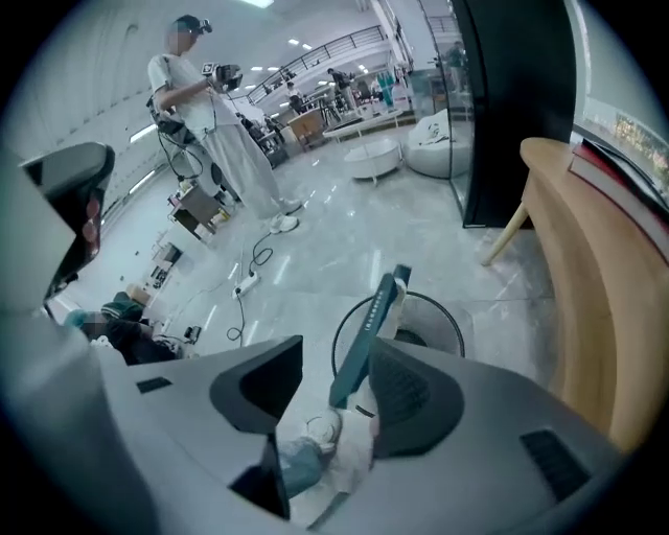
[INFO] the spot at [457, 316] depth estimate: 42.7 centimeters
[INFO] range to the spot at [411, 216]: 75.3 centimeters
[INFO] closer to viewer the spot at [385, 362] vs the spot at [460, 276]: the spot at [385, 362]
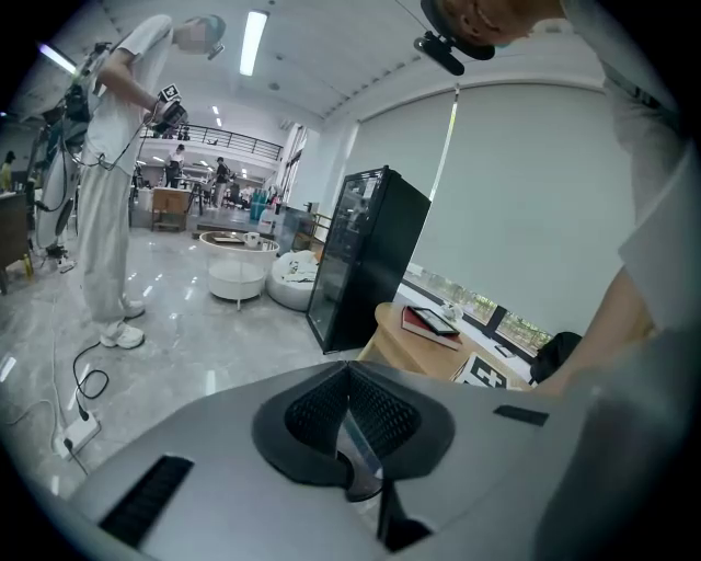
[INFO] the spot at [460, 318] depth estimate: 102.4 centimeters
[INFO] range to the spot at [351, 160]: 227.0 centimeters
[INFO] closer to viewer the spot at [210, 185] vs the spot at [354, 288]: the spot at [354, 288]
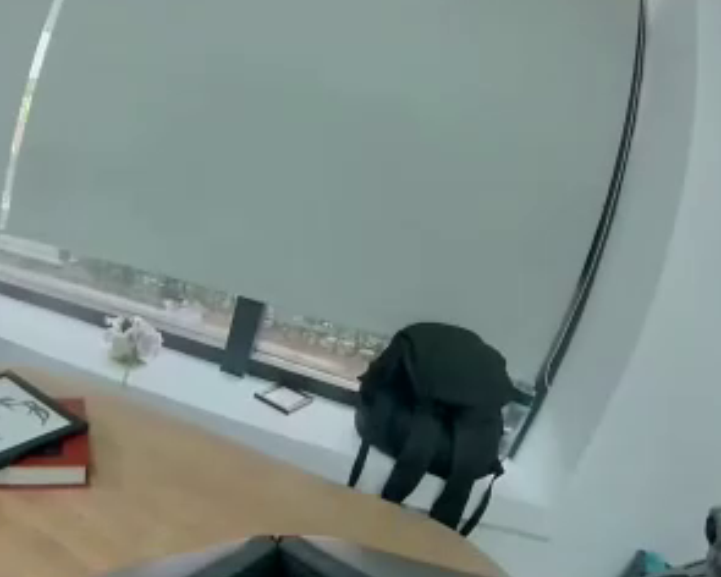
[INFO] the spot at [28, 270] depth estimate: 85.1 centimeters
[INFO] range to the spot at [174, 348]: 99.0 centimeters
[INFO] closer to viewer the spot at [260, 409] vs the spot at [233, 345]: the spot at [260, 409]
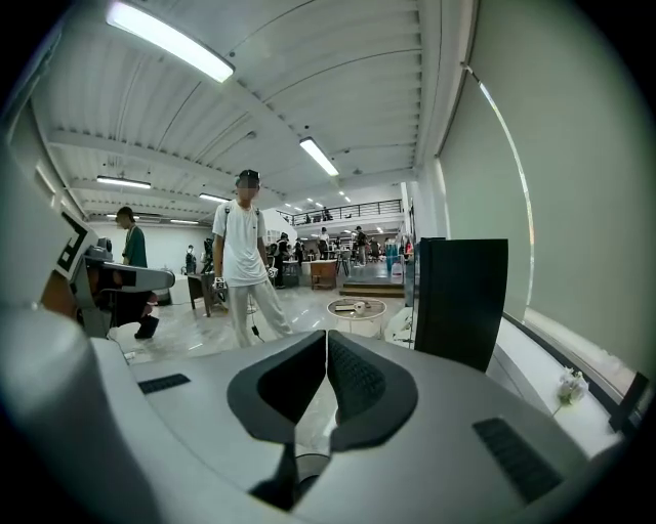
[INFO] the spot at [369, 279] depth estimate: 386.9 centimeters
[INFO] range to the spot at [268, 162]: 265.2 centimeters
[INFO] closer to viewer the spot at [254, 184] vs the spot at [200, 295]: the spot at [254, 184]
